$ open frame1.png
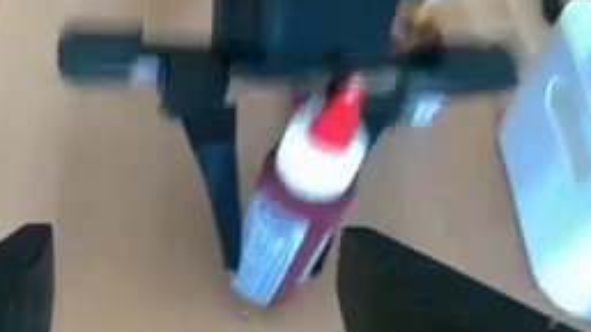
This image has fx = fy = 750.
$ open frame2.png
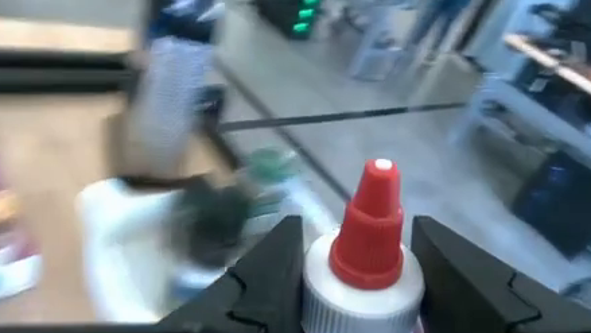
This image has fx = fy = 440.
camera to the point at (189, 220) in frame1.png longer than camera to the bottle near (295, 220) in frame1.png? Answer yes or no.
yes
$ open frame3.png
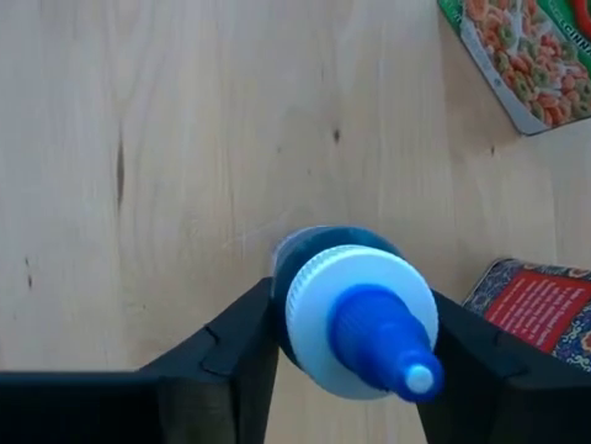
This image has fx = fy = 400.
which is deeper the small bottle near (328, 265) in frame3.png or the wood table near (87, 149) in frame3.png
the wood table
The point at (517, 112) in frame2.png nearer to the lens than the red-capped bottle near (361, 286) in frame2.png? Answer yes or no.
no
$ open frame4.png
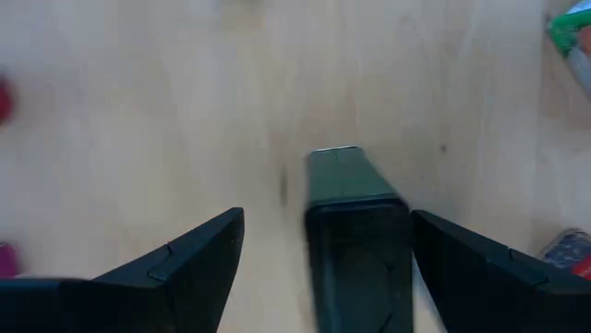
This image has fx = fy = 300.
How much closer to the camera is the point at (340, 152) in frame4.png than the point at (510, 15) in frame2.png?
388.3 cm
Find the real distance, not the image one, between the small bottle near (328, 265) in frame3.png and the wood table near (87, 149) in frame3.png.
approximately 12.8 cm
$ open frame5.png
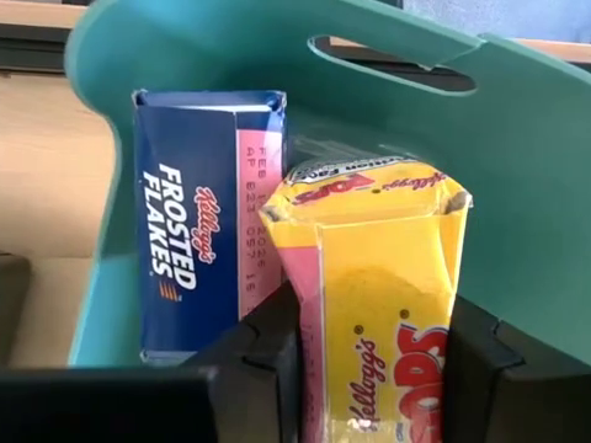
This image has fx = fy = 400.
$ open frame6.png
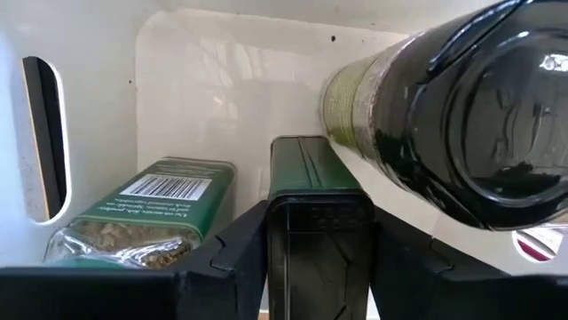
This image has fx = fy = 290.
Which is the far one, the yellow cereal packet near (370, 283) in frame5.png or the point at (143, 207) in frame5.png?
the point at (143, 207) in frame5.png
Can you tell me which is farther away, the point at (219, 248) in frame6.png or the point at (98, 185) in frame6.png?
the point at (98, 185) in frame6.png
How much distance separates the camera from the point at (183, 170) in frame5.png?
approximately 10.4 cm
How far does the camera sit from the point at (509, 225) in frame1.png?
approximately 40.6 cm
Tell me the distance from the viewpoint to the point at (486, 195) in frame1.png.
approximately 41.3 cm
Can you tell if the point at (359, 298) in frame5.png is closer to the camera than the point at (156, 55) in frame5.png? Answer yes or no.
yes
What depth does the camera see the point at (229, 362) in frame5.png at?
approximately 6.0 cm
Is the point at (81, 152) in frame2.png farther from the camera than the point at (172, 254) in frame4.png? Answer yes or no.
yes
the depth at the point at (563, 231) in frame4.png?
approximately 17.0 cm
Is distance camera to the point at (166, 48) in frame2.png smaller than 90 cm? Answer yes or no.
yes
